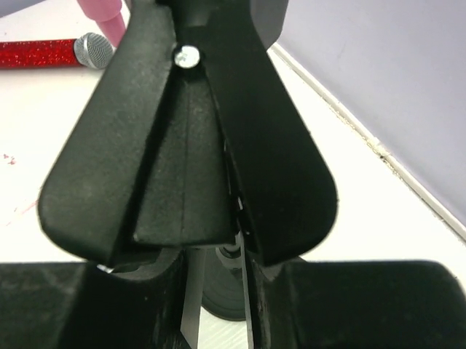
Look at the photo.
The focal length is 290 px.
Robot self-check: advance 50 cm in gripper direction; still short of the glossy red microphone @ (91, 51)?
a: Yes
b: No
b
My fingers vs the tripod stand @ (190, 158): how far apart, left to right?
left by 0.5 cm
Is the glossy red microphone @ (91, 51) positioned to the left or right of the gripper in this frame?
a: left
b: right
a
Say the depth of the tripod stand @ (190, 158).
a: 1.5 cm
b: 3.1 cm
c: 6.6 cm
c
